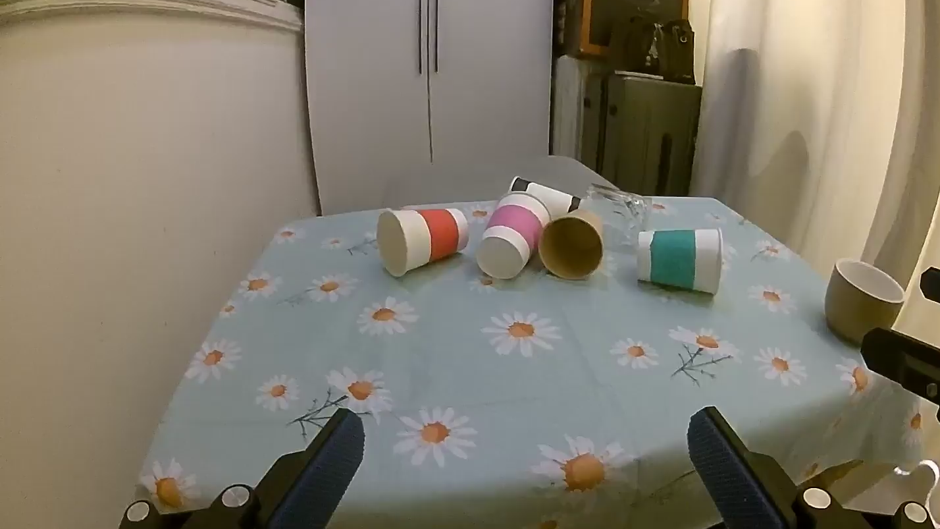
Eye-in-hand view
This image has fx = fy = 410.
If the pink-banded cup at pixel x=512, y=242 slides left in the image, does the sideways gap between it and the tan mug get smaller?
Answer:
no
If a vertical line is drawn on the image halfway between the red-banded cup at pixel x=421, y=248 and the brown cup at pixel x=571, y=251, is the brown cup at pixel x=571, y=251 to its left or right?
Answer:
right
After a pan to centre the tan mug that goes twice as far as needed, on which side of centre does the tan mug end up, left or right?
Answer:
left
